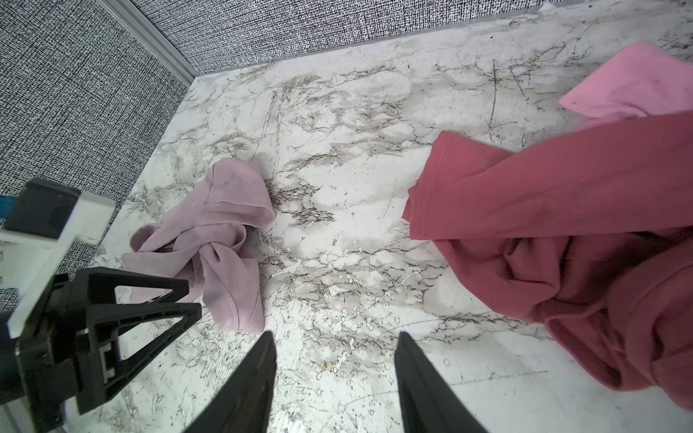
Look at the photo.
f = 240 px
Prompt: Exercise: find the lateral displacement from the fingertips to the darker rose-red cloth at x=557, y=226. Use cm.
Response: Right: 16.7 centimeters

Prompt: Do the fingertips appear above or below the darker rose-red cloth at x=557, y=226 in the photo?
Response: Below

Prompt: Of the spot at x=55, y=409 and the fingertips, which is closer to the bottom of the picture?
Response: The spot at x=55, y=409

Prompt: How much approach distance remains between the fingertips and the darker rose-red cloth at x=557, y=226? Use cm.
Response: 9.3 centimeters

